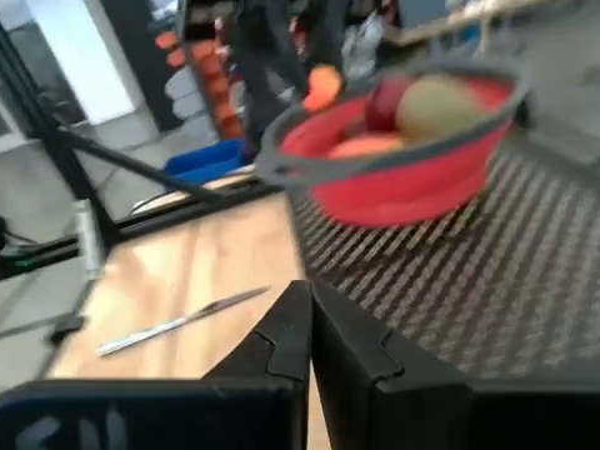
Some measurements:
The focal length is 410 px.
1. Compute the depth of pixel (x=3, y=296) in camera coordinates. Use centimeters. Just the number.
259.3
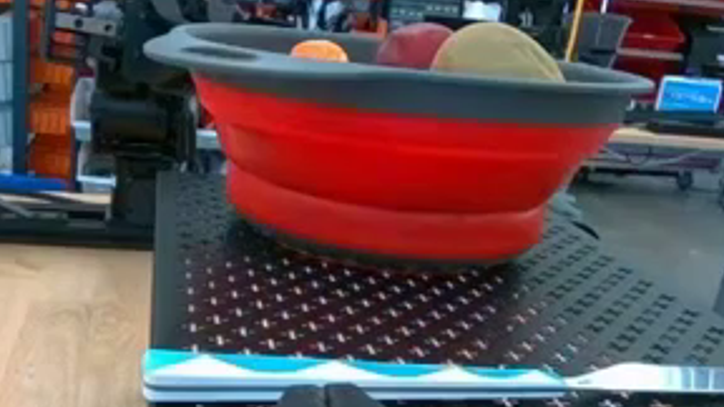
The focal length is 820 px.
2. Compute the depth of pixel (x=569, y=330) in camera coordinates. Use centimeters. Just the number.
29.4
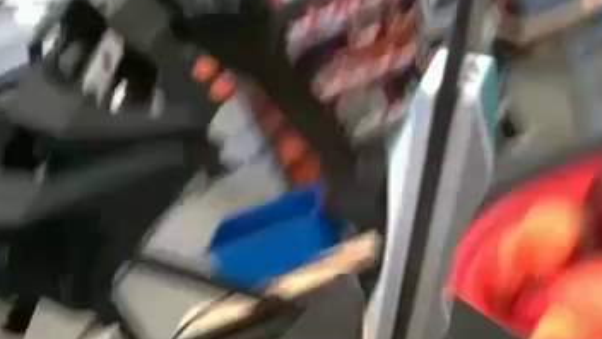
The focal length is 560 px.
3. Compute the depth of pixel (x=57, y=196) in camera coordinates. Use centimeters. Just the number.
17.7
